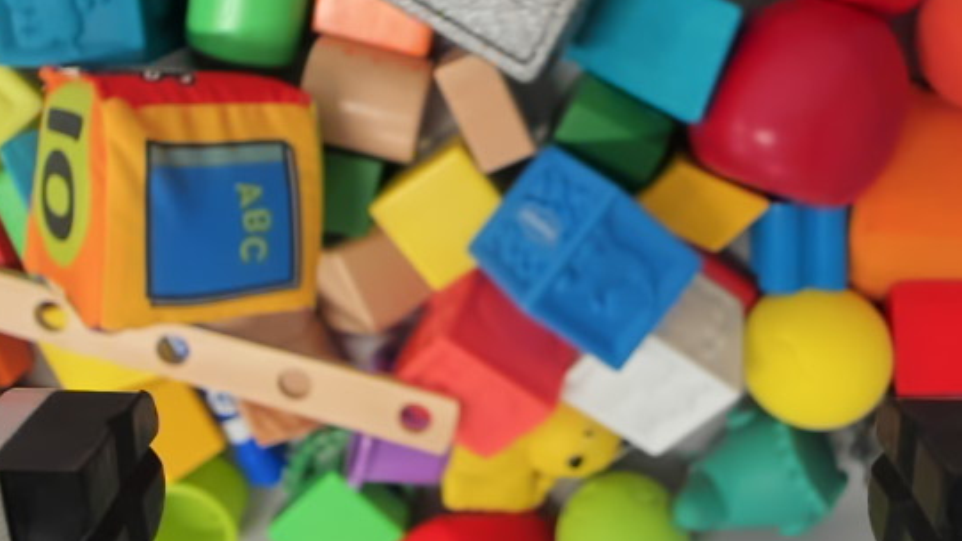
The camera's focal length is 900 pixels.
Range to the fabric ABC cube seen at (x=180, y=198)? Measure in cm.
29 cm.
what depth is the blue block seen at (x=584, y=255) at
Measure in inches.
12 in.
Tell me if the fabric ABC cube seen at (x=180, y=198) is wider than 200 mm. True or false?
False.
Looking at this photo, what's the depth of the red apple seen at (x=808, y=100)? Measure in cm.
31 cm.
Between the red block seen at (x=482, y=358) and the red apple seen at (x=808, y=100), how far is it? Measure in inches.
6 in.
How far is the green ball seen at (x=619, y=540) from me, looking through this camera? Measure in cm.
40 cm.
